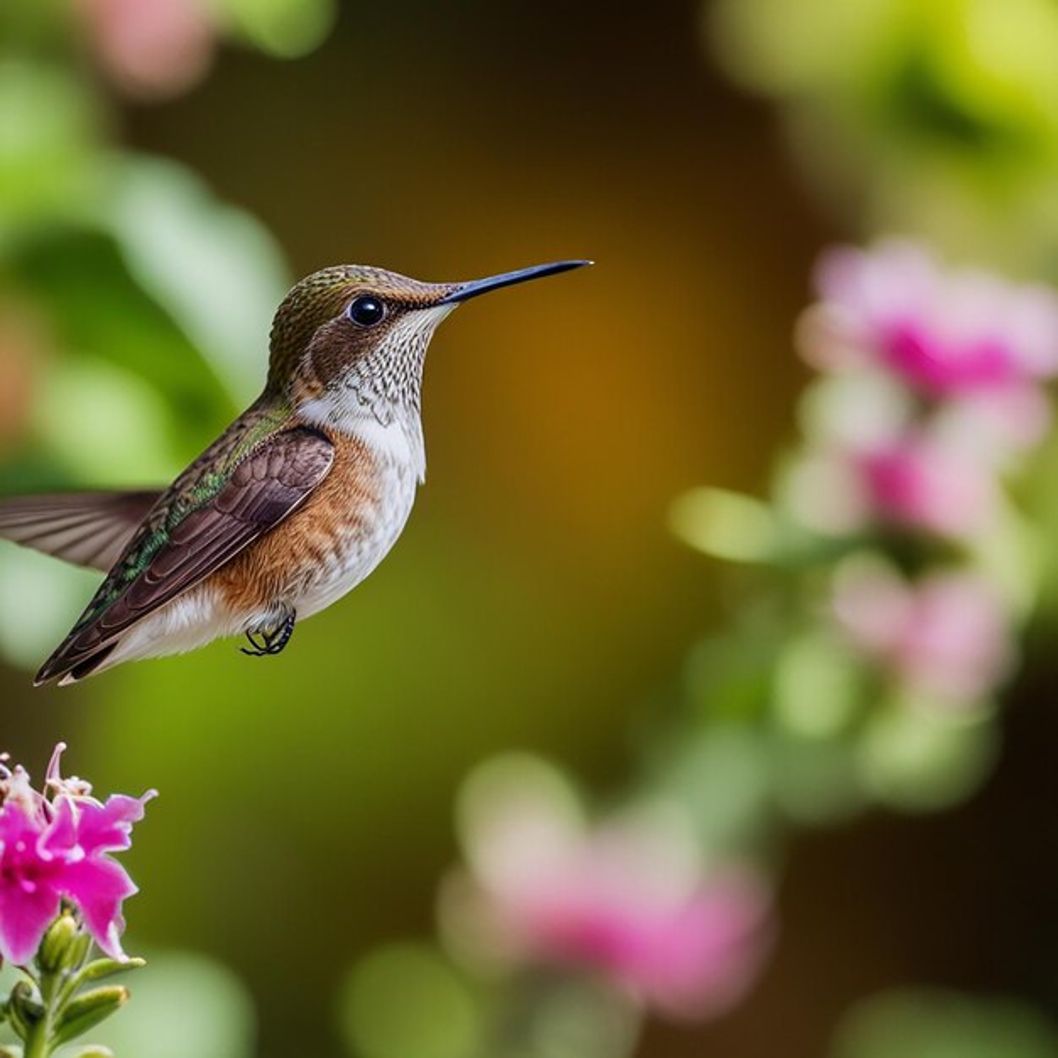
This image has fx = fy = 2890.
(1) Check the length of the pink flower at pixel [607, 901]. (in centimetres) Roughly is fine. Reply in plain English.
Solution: Around 5 centimetres, longest side.
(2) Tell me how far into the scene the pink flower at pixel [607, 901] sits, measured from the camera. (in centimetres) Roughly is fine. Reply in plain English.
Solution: Somewhere near 43 centimetres.
